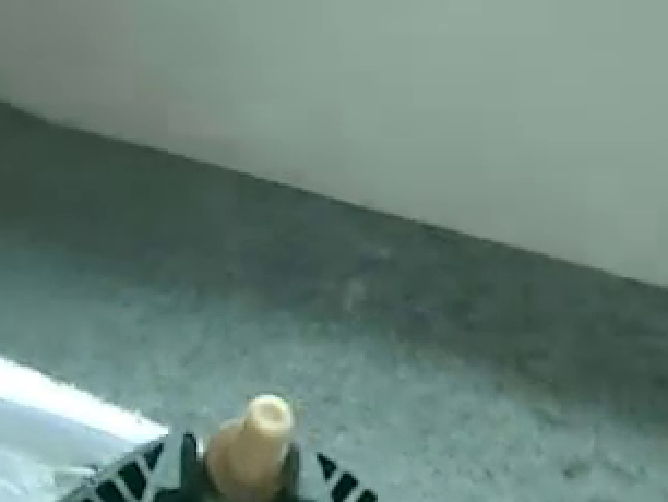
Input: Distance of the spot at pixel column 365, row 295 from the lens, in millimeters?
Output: 539
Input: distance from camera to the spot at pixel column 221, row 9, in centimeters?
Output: 57.2
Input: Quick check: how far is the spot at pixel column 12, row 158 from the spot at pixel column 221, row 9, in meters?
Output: 0.206
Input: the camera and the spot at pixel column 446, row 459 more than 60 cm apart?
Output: No.
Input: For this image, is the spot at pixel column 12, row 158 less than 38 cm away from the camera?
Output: No.
